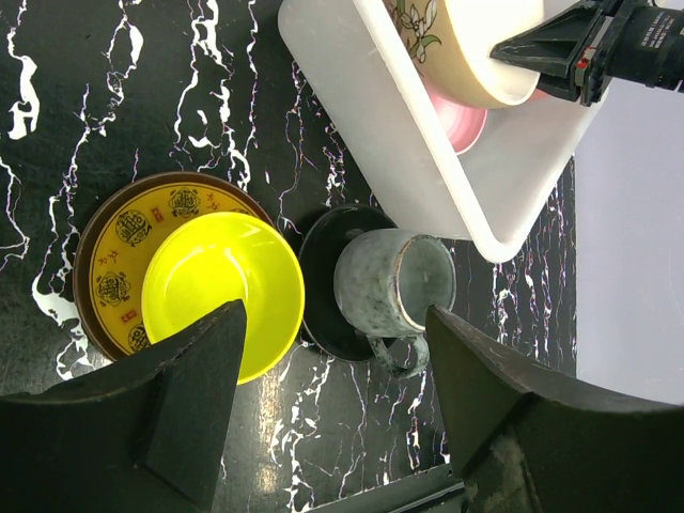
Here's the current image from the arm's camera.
Looking at a transparency of this image from its reverse side, is the yellow-patterned plate at (x=122, y=237) to the left or right?
=> Right
If the small yellow bowl at (x=224, y=257) were knocked straight sideways toward the closer of the photo's left and right edges, which edge would it head for, right or left?
=> Left
